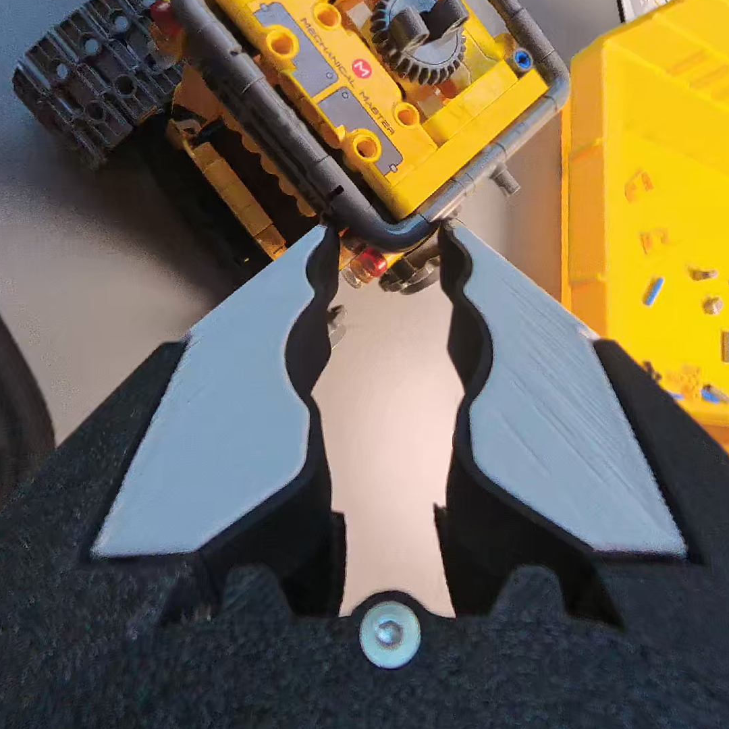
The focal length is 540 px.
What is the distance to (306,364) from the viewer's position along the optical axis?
0.330 ft

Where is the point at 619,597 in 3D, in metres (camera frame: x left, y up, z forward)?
(-0.028, -0.024, 0.061)

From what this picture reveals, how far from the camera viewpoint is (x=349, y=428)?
258 millimetres

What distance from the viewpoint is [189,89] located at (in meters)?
0.15

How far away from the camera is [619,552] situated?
0.07 m

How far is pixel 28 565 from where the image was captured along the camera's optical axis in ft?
0.22

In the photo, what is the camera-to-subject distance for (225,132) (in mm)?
163

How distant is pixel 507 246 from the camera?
11.90 inches

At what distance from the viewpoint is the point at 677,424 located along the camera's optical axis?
0.257 ft

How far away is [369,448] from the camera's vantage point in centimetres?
26.1
